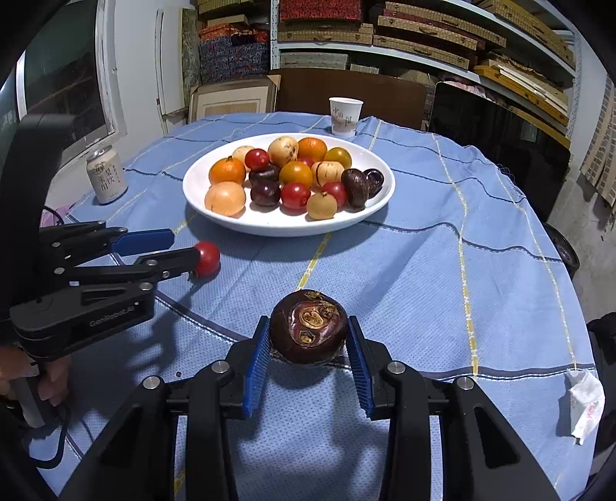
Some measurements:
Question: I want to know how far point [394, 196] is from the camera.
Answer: around 11.5 in

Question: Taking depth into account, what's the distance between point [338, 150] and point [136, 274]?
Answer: around 10.8 in

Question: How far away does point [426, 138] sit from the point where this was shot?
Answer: around 19.9 in

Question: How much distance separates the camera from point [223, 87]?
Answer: around 43.8 in

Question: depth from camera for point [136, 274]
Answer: around 4.1 in

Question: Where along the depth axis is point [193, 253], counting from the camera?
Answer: around 6.3 in

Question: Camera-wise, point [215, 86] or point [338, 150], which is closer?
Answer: point [338, 150]

